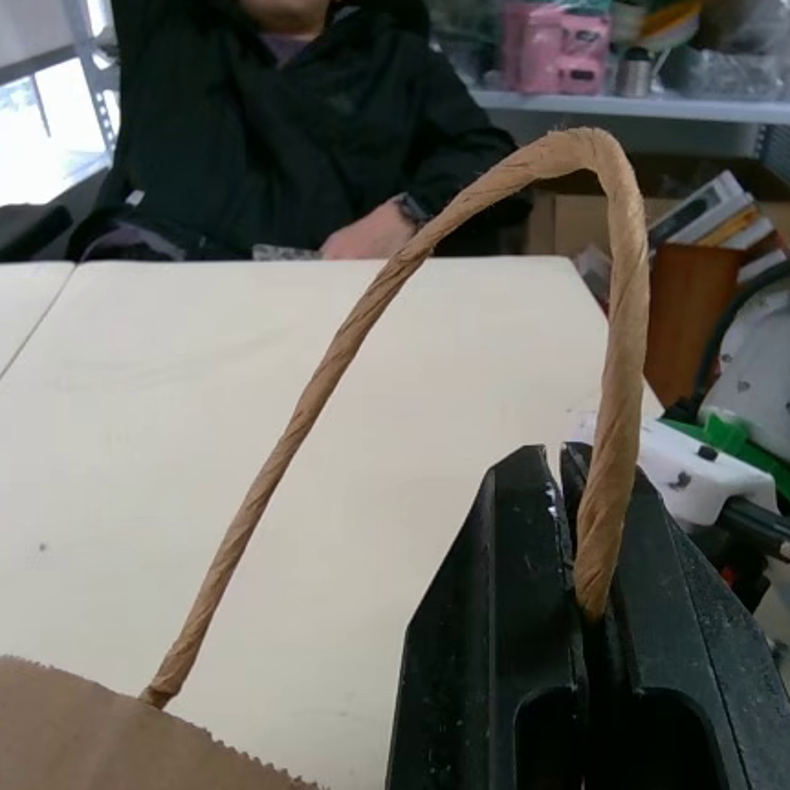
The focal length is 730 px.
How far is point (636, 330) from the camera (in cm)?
6.3
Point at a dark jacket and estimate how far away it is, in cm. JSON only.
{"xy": [288, 112], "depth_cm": 88.6}
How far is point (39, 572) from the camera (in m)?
0.312
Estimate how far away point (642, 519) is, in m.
0.072
